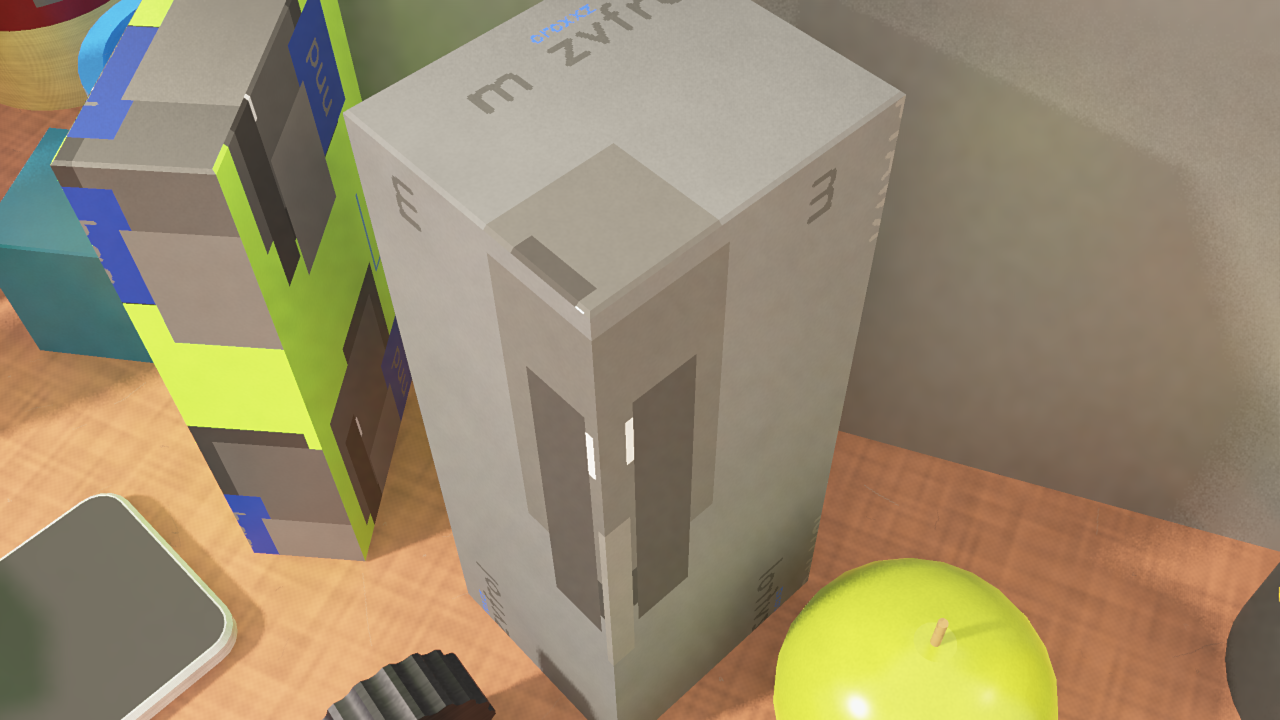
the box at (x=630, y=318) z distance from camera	20.4 centimeters
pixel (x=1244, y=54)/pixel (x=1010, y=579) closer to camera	Pixel (x=1244, y=54)
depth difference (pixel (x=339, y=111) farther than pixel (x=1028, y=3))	6.0 centimeters
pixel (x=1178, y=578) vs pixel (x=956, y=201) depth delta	5.8 centimeters
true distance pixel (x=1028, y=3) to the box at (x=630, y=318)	12.9 centimeters
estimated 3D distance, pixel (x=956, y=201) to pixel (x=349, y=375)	17.4 centimeters
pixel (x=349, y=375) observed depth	35.3 centimeters
